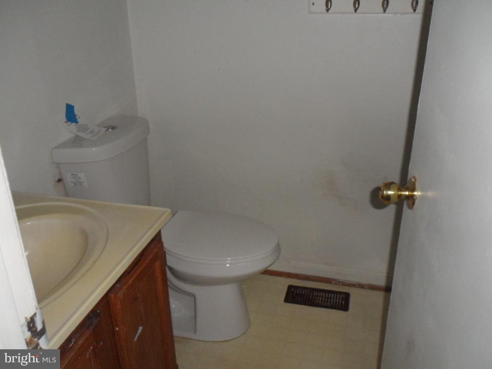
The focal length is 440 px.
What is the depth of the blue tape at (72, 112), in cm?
143.2
